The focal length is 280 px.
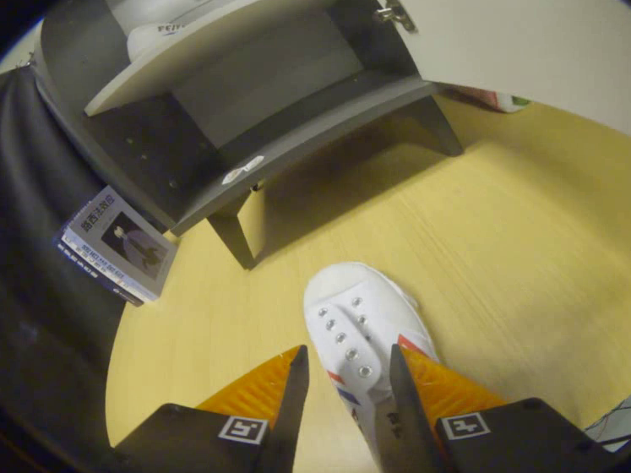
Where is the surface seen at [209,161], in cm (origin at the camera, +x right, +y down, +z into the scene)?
(-17.9, -14.0, 42.0)

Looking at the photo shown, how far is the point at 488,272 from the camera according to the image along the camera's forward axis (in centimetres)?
17.9

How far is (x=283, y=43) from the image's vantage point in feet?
1.221

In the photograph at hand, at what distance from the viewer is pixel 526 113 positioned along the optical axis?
28.4 cm

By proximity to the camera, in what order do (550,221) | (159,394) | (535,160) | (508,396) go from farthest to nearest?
(159,394) → (535,160) → (550,221) → (508,396)

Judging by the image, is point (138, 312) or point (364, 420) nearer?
point (364, 420)

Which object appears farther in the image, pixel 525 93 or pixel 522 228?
pixel 522 228

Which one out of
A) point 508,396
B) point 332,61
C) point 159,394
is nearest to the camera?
point 508,396

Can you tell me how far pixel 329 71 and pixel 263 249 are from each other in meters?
0.376

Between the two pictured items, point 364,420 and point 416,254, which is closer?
point 364,420

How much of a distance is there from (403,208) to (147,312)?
1.773ft

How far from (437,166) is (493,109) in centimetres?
19.7

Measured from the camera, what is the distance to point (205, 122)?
1.465ft

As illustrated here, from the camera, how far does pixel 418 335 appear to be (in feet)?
0.500

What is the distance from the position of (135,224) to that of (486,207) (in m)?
0.641

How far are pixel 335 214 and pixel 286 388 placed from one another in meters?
0.267

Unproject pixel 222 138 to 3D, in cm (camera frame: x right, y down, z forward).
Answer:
(-17.9, -20.8, 47.1)

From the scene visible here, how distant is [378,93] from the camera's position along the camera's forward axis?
257mm

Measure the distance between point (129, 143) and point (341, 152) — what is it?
1.102 feet

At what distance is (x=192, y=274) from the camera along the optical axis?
1.512ft

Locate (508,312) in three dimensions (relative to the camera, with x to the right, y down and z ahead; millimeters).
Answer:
(130, 61, 150)

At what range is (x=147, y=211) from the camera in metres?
0.264

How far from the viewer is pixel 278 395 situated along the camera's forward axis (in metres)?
0.092
